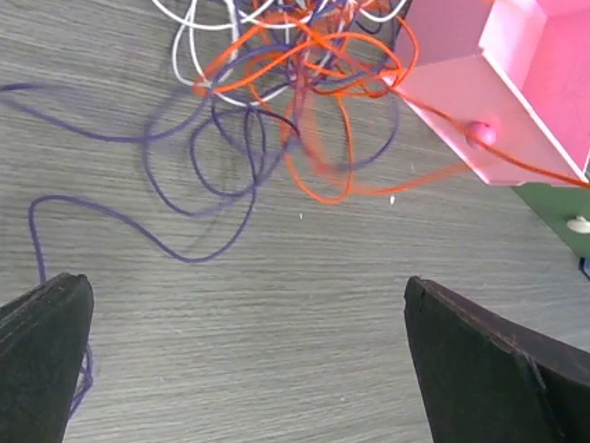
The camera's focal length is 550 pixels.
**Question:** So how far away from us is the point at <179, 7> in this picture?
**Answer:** Somewhere near 10.3 inches.

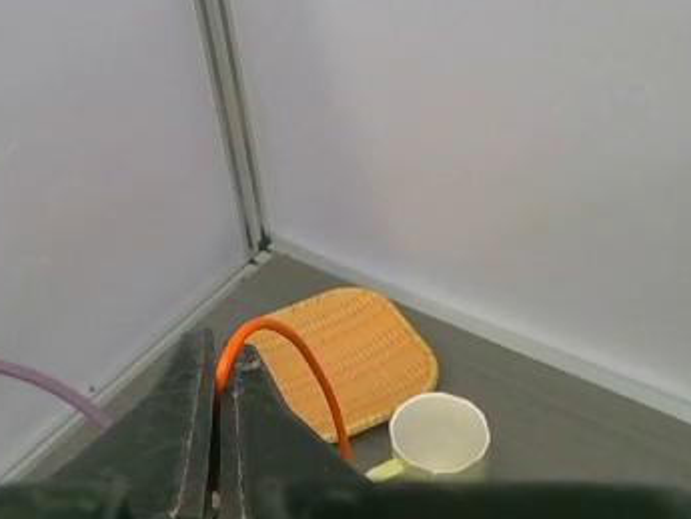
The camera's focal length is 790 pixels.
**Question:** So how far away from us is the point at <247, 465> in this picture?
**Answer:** Somewhere near 3.3 inches.

